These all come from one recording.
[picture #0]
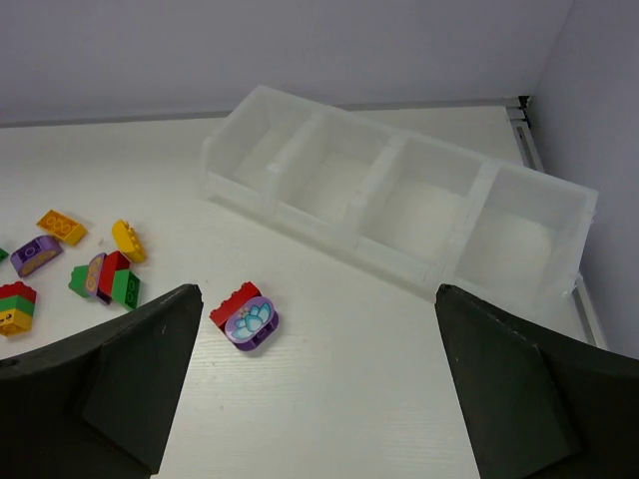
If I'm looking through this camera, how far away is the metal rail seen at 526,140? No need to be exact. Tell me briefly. 61 cm from the camera.
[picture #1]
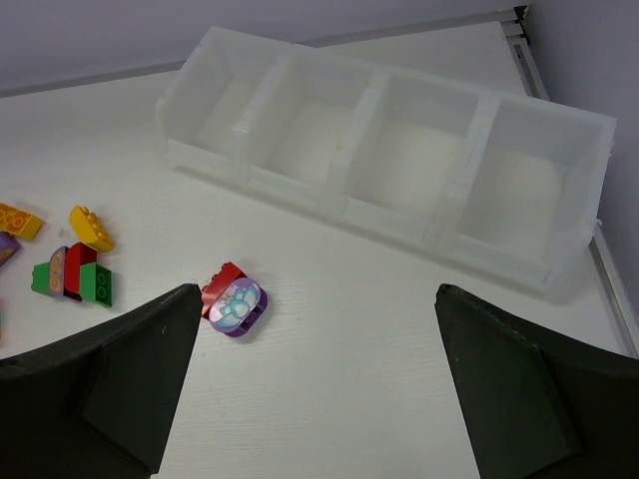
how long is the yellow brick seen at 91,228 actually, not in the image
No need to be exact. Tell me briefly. Probably 7 cm.
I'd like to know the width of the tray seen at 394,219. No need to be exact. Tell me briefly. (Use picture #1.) I'd say 19 cm.
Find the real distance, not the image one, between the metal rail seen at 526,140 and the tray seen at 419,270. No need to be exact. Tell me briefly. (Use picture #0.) My estimate is 33 cm.
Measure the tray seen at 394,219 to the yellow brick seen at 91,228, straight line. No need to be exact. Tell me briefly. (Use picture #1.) 35 cm or so.
